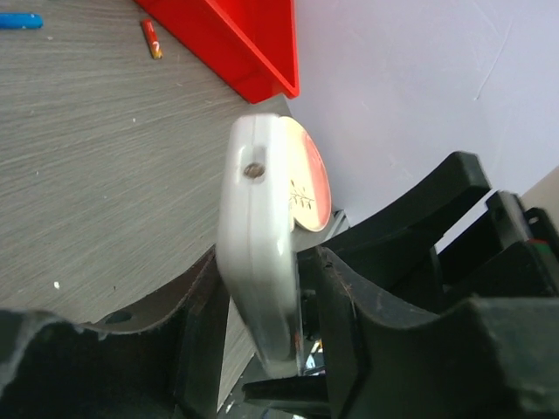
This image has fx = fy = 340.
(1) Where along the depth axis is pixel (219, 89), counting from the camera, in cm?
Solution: 47.6 cm
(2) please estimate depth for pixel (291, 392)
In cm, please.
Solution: 14.1 cm
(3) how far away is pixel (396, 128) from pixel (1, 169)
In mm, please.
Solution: 605 mm
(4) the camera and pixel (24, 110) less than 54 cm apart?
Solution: yes
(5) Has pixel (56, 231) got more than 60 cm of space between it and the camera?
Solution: no
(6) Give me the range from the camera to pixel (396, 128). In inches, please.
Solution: 25.8 in
